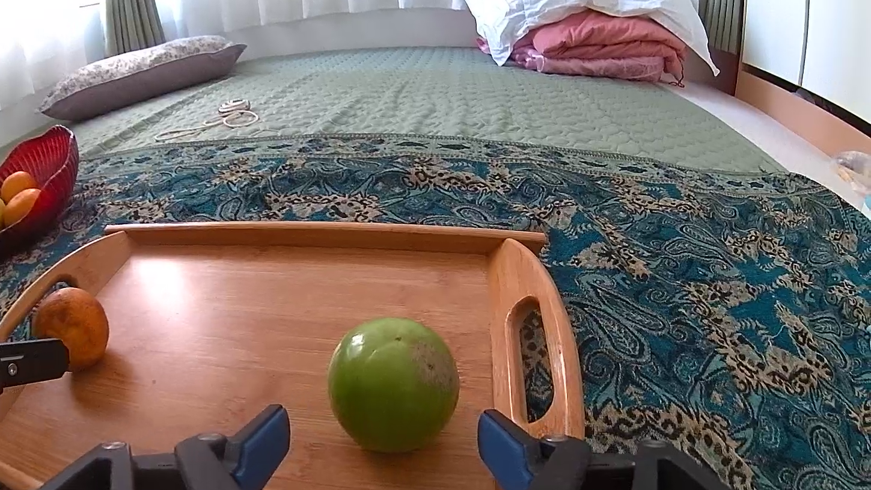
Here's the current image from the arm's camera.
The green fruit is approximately 5.6 centimeters in width.
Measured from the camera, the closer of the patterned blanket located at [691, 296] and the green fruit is the green fruit.
